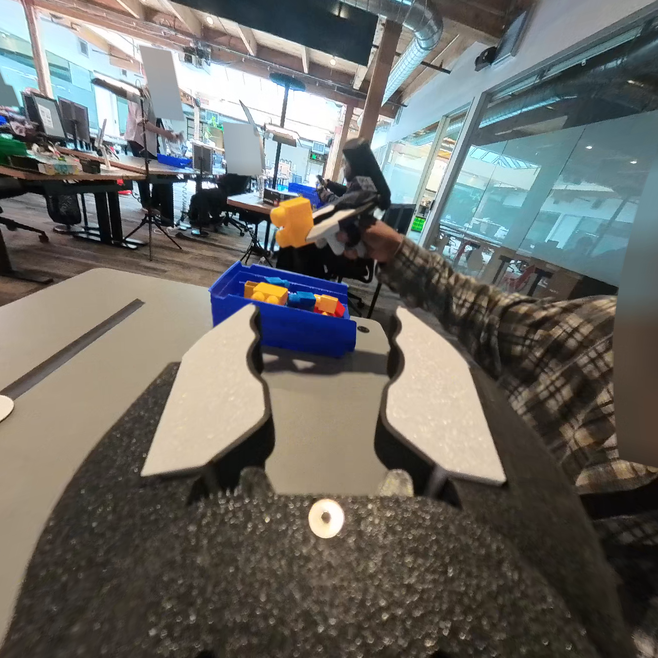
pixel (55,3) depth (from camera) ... 464.4 centimetres
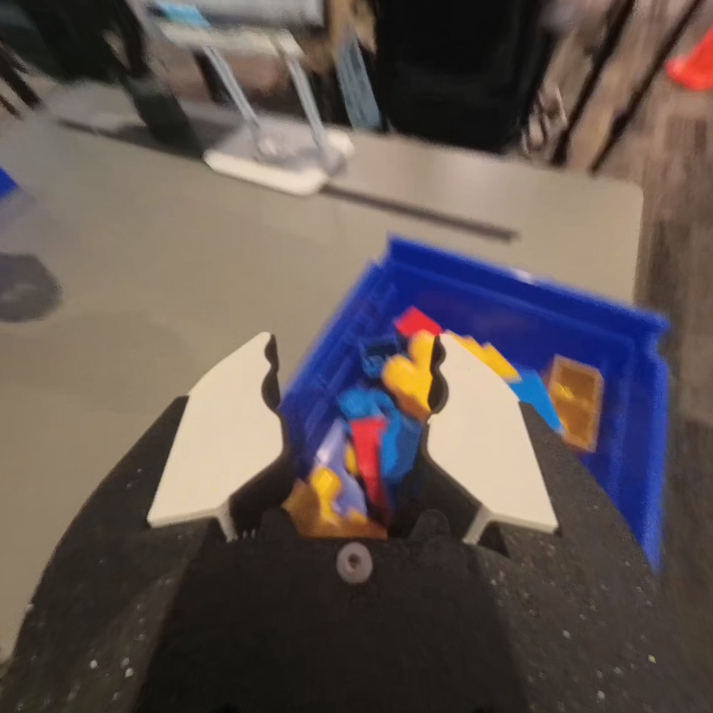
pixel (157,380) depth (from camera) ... 33.3 centimetres
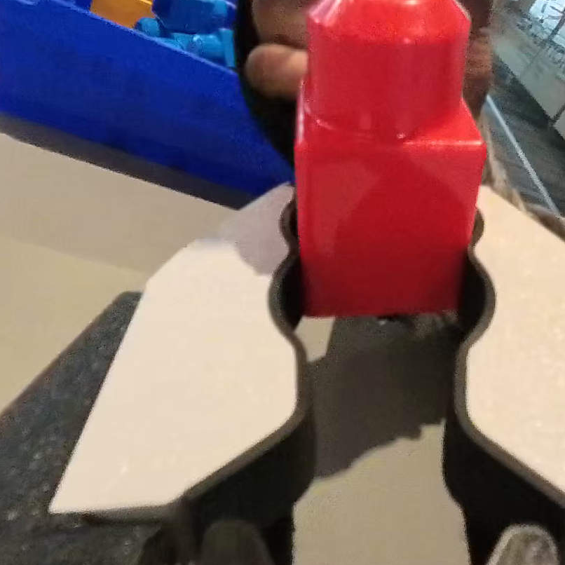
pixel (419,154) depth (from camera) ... 9.0 centimetres
